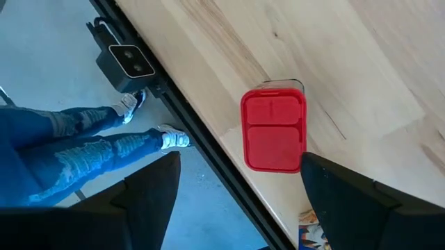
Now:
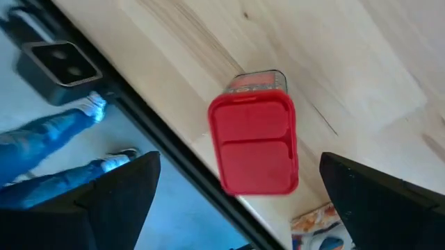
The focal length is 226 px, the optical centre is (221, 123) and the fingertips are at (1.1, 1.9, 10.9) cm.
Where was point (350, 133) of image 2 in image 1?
[356, 139]
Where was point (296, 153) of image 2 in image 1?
[305, 139]
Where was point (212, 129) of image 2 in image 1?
[242, 115]
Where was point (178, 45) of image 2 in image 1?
[219, 55]
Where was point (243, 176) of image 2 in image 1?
[262, 154]
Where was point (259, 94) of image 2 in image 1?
[280, 90]
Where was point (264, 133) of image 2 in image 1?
[281, 120]
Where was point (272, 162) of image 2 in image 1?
[285, 144]
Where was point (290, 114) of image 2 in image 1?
[302, 106]
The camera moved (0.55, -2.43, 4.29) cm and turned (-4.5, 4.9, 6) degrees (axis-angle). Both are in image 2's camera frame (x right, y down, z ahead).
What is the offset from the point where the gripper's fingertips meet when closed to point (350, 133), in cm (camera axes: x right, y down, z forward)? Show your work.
In image 1: (356, 139)
Lens distortion: small
Corrected for the turn = (356, 139) rotated by (4.5, -4.9, -6) degrees = (331, 108)
Shift in y = 108 - 133 = -25 px
Pixels from centre = 108 - 123 = -15 px
Depth = (focal length · move down - pixels from centre · move ahead) / shift = (226 · (-2.43) - (-15) · 4.29) / (-25) = (-549.18 - (-64.35)) / (-25) = -484.83 / (-25) = 19.4 cm
Right of the camera = (x - centre x) · depth / focal length = (350 - 221) · 19.4 / 226 = 11.1 cm
Down from the camera = (y - centre y) · depth / focal length = (133 - 123) · 19.4 / 226 = 0.9 cm
Offset = (right, down, depth) - fingertips = (11.1, 0.9, 19.4) - (1.1, 1.9, 10.9) = (10.0, -1.0, 8.5) cm
If I closed now, would that point be between the fingertips? no
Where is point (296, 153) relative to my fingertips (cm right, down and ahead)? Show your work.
In image 1: (305, 139)
Lens distortion: small
Corrected for the turn = (305, 139) rotated by (4.5, -4.9, -6) degrees = (284, 113)
Shift in y = 113 - 153 = -40 px
Pixels from centre = 113 - 123 = -10 px
Depth = (focal length · move down - pixels from centre · move ahead) / shift = (226 · (-2.43) - (-10) · 4.29) / (-40) = (-549.18 - (-42.9)) / (-40) = -506.28 / (-40) = 12.7 cm
Right of the camera = (x - centre x) · depth / focal length = (296 - 221) · 12.7 / 226 = 4.2 cm
Down from the camera = (y - centre y) · depth / focal length = (153 - 123) · 12.7 / 226 = 1.7 cm
Offset = (right, down, depth) - fingertips = (4.2, 1.7, 12.7) - (1.1, 1.9, 10.9) = (3.1, -0.2, 1.8) cm
If I closed now, would that point be between the fingertips? no
